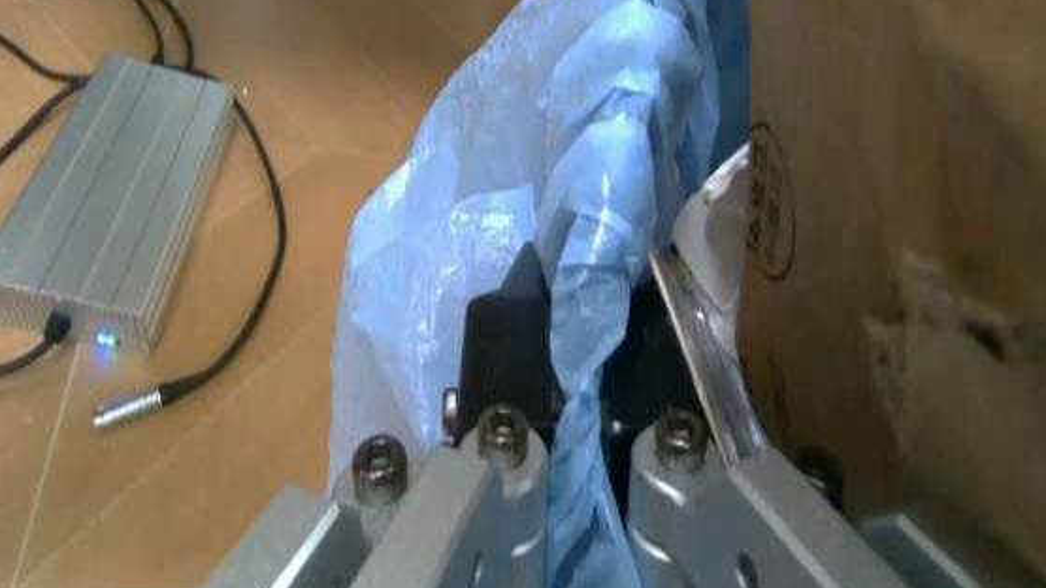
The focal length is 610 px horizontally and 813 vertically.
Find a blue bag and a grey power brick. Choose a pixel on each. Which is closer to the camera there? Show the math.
Blue bag: at (473, 202), depth ≈ 14.7 cm
Grey power brick: at (106, 221), depth ≈ 56.3 cm
Comparison: 14.7 < 56.3
Closer: blue bag
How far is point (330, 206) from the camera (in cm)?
69.6
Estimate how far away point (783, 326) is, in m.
0.105
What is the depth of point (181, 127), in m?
0.641
